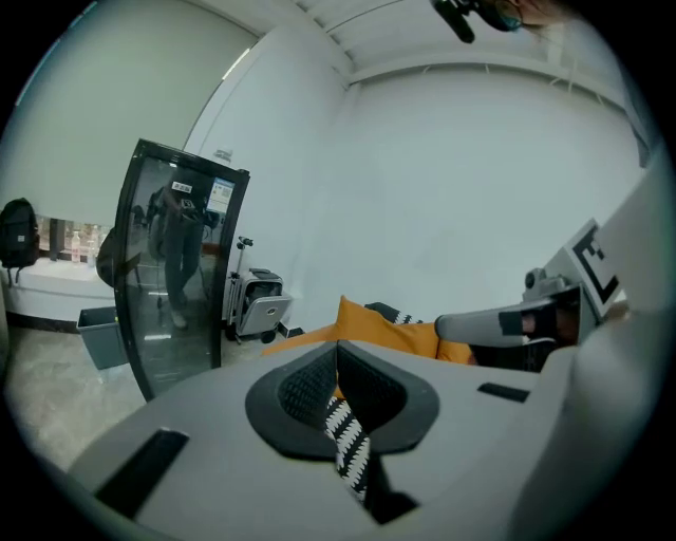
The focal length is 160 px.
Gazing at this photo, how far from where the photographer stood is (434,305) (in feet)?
2.709

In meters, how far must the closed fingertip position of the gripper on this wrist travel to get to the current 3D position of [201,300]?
0.625

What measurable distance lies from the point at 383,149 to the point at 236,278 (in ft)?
4.690

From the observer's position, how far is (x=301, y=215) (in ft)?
4.360

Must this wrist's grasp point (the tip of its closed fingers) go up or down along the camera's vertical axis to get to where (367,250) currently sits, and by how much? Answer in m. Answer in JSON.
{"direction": "up", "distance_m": 0.170}

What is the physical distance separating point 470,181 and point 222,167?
4.085 feet

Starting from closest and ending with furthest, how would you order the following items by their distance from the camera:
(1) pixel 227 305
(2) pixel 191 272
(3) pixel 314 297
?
(2) pixel 191 272
(1) pixel 227 305
(3) pixel 314 297

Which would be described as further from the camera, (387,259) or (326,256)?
(326,256)

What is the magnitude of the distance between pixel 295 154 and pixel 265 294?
1.137m

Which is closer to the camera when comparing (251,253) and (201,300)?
(201,300)

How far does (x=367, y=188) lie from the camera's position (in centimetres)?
110.7

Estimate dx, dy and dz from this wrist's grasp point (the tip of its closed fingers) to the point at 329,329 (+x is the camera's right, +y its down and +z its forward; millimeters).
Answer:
(-46, 220, 575)

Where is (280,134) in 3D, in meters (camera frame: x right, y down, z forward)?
(-0.440, -1.028, 0.983)

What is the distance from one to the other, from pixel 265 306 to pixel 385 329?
704 mm

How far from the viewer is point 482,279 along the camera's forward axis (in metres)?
0.698

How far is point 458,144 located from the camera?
0.759m

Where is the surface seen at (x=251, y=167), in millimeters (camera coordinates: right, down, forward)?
(-600, -705, 935)

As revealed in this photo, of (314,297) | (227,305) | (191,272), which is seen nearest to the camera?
(191,272)

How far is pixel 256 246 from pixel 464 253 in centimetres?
137.8

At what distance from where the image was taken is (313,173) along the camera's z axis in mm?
1294

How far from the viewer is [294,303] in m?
1.367

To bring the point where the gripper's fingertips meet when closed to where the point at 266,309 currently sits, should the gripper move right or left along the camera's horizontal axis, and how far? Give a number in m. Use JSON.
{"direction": "left", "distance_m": 0.452}

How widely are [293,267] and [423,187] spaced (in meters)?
1.196

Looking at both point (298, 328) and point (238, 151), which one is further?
point (298, 328)

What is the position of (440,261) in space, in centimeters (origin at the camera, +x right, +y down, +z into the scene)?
(59.5, -3.7, 82.7)

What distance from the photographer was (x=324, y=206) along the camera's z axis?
4.275 ft

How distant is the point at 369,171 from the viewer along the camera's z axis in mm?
1105
